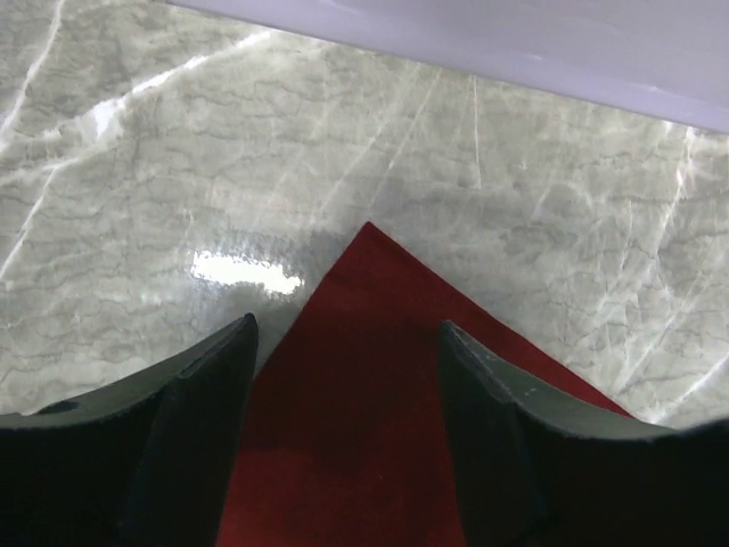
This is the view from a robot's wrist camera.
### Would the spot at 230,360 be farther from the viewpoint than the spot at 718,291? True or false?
False

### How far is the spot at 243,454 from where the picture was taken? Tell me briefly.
Somewhere near 6.1in.

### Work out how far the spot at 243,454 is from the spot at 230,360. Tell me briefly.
That's roughly 2.0in.

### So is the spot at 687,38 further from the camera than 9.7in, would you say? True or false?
False

